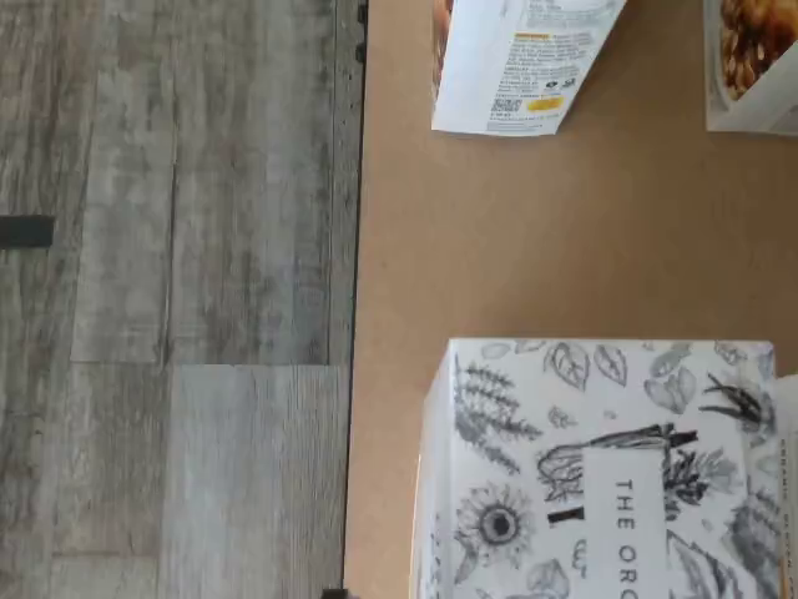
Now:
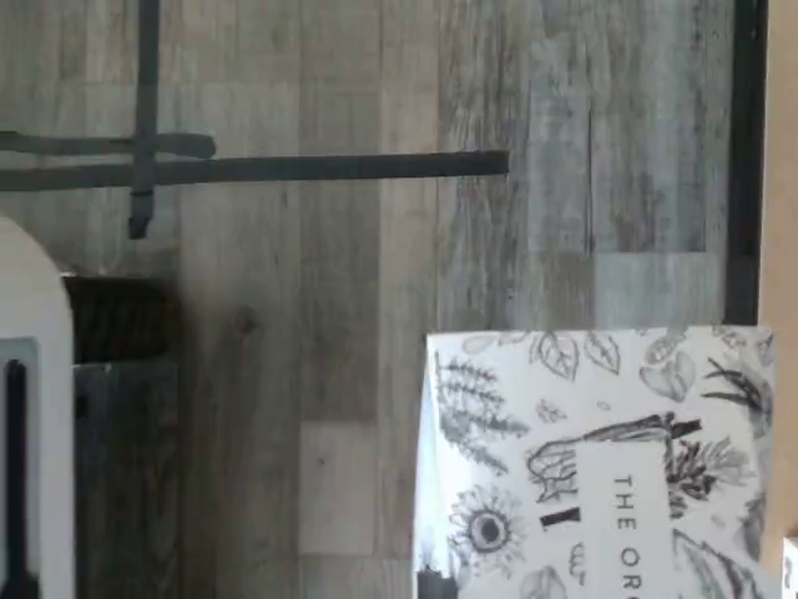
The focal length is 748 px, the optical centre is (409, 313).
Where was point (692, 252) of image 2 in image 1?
[312, 365]
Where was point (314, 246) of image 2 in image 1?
out of view
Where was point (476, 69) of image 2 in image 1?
[20, 104]
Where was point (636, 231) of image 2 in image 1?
[233, 333]
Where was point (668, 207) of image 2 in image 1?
[281, 300]
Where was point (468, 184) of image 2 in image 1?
out of view
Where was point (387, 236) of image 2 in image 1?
out of view
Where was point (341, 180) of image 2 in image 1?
out of view
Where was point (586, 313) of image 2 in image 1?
[154, 455]
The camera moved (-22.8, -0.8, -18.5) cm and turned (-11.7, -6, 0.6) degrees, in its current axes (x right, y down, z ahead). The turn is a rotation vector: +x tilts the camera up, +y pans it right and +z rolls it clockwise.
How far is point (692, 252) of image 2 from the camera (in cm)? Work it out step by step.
Same point in image 1: (312, 365)
Lens distortion: small
With the camera's turn undone = (312, 365) rotated by (11.7, 6, -0.6) degrees = (391, 212)
Parallax in x = 391 - 692 = -301 px
Pixels from centre = 391 - 409 = -18 px
Depth = (focal length × move right - pixels from centre × move ahead) / parallax = (748 × (-22.8) - (-18) × (-18.5)) / (-301) = (-17054.4 - 333) / (-301) = -17387.4 / (-301) = 57.8 cm
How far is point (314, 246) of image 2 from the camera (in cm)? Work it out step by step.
Same point in image 1: out of view, so can't triangulate
Estimated depth ≈ 61.0 cm
